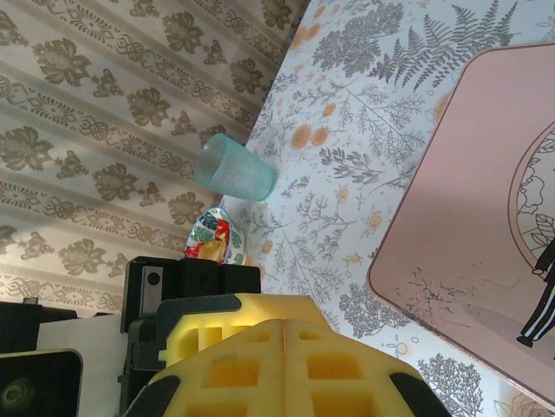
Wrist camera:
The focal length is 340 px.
Prompt: Camera-to-spot at (x=165, y=216) range? I need it in meters. No need to be exact. Number only.
Response: 0.64

Prompt: Could you estimate how far the spot at (x=88, y=195) is from the camera? I need it in meters. No need to be exact. Number only.
Response: 0.56

Prompt: How far from the camera would you say the spot at (x=212, y=307) is? I need it in meters. No need to be exact. Number only.
Response: 0.12

Prompt: Depth to the spot at (x=278, y=49), please. I need it in meters. No need to be exact. Number only.
Response: 0.68

Prompt: So how far away from us is the spot at (x=376, y=51) in this picture? I need it in meters. No need to be exact. Number only.
Response: 0.42

Prompt: How far is the spot at (x=429, y=17) from where the picture was taken? I need it in meters. No need to be exact. Number only.
Response: 0.38

Prompt: Work out how far the spot at (x=443, y=98) is from the camera's viewpoint. I need it in meters. No need to be exact. Number only.
Response: 0.33

Prompt: Estimate the distance that separates the spot at (x=212, y=307) and the spot at (x=165, y=216). I need it in meters. No need to be exact. Number only.
Response: 0.56

